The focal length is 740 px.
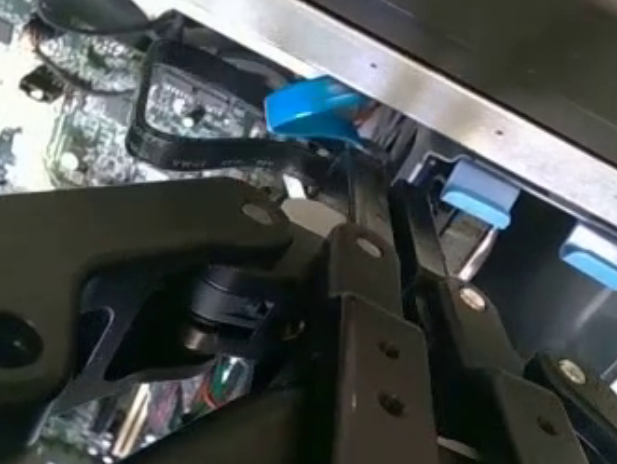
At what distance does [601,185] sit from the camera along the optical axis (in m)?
0.145

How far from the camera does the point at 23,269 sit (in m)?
0.076

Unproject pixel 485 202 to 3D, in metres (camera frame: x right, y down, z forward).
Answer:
(0.040, -0.007, 0.164)

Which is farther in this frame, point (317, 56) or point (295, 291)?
point (317, 56)

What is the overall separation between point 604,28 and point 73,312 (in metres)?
0.106

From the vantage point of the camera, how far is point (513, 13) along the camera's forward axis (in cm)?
13.2

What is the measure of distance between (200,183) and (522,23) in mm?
67

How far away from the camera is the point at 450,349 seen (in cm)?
10.7

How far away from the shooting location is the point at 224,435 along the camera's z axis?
2.97 inches

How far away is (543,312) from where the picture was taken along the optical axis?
0.219 meters

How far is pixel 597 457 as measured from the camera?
0.099 meters

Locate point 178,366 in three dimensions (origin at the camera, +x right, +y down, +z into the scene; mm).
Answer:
(-18, 19, 103)

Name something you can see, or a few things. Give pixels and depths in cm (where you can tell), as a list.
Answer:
- black plug (219, 153)
- blue cap (315, 112): 15.6 cm

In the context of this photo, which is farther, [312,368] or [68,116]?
[68,116]

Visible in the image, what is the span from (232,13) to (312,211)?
0.045 meters

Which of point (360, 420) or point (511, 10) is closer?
point (360, 420)

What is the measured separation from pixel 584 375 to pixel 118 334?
7.1 centimetres

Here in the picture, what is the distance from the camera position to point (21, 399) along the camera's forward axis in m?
0.065
